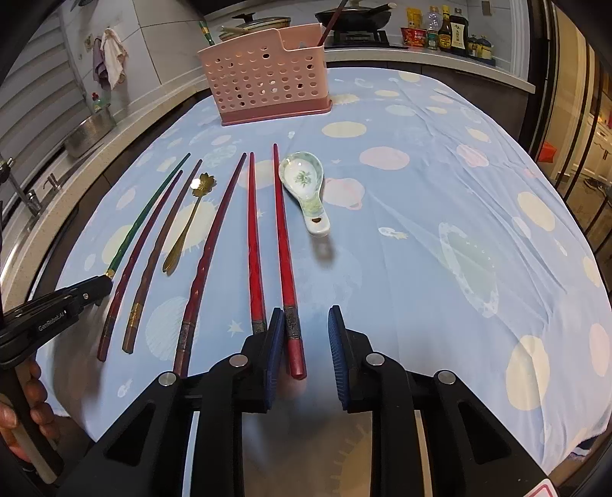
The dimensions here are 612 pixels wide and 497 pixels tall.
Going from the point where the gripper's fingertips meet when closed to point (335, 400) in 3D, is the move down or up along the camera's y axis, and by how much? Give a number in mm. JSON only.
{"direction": "down", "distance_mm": 33}

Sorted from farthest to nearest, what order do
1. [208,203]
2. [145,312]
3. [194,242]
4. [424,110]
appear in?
1. [424,110]
2. [208,203]
3. [194,242]
4. [145,312]

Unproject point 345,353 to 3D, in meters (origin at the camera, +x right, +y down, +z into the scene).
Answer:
(0.014, 0.035, 0.081)

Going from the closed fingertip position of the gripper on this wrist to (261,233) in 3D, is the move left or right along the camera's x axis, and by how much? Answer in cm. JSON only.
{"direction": "left", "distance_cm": 3.5}

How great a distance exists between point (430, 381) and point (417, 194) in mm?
149

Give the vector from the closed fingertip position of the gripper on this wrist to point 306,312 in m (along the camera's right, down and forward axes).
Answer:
(-0.002, -0.006, 0.001)

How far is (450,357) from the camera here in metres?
0.100

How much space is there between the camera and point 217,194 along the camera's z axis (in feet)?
0.697

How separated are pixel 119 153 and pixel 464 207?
2.133ft

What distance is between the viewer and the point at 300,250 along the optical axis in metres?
0.157

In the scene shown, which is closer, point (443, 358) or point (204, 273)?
point (443, 358)

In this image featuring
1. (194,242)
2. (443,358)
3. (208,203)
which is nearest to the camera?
(443,358)

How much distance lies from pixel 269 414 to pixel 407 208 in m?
0.162

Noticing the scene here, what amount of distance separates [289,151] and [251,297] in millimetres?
170

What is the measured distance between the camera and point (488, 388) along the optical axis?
0.083 metres

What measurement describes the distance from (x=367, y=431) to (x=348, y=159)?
8.51 inches

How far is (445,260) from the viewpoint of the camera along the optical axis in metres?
0.134

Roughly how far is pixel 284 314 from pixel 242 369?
5.7cm

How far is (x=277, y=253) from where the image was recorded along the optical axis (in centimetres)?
15.8

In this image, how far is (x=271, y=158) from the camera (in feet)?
0.771

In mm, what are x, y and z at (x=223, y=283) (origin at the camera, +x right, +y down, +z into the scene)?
(-55, 18, 150)

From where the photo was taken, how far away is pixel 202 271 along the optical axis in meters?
0.158

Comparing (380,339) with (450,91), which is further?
(450,91)

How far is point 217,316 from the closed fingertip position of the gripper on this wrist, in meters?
0.057

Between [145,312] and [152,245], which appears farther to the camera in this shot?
[152,245]

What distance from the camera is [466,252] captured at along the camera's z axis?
0.134 m

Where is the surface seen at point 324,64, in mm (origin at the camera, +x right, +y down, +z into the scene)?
(24, -273, 254)
